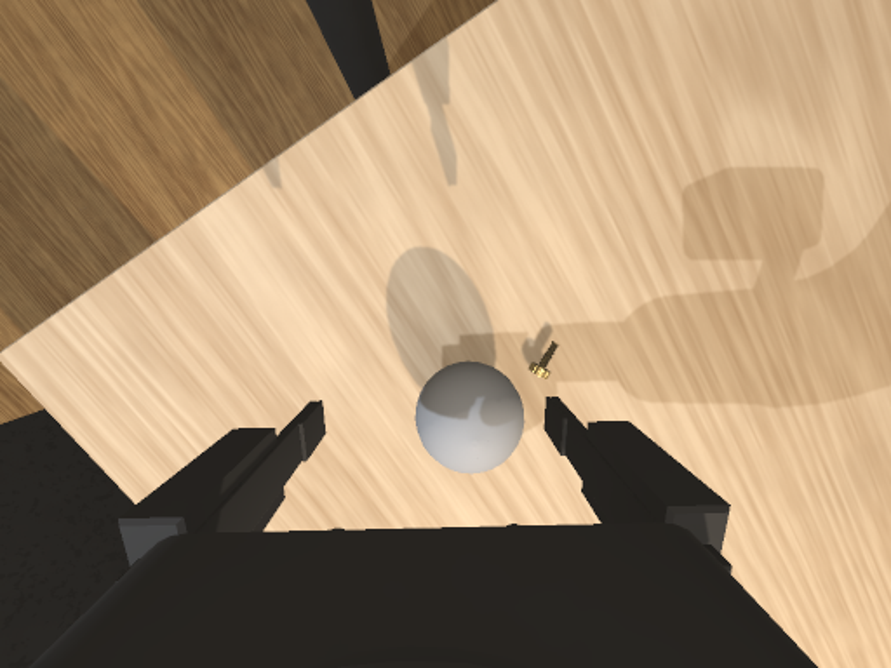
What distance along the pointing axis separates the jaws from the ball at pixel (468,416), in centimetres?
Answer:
about 2.2 cm
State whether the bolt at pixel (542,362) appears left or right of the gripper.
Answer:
right
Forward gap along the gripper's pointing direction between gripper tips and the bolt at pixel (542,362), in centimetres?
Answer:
about 7.8 cm
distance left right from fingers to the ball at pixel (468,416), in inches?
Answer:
0.7 in to the right
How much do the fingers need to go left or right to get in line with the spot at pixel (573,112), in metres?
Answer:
0.085 m to the right
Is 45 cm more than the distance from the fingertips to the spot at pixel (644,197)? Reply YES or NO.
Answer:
YES
